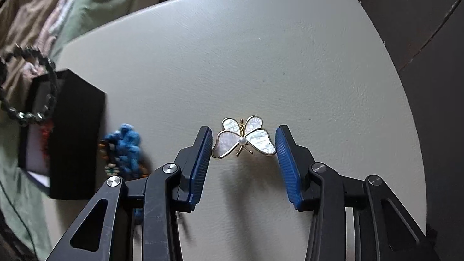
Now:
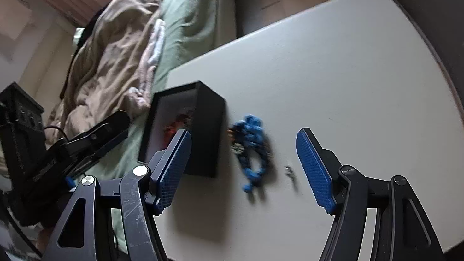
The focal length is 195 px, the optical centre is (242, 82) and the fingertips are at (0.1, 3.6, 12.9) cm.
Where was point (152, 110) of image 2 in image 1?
[29, 101]
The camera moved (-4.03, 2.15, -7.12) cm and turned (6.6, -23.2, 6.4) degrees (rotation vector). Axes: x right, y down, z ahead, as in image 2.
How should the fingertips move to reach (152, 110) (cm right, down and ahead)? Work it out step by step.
In image 1: (29, 101)
Lens distortion: too large to triangulate
Depth ≈ 27.8 cm
Right of the camera ≈ -14.0 cm
Down from the camera ≈ 4.4 cm
From the fingertips = (right, down, depth) − fingertips = (-14.0, 4.4, 27.8) − (0.1, 3.6, 12.9) = (-14.1, 0.8, 14.9) cm
Between the fingers? no
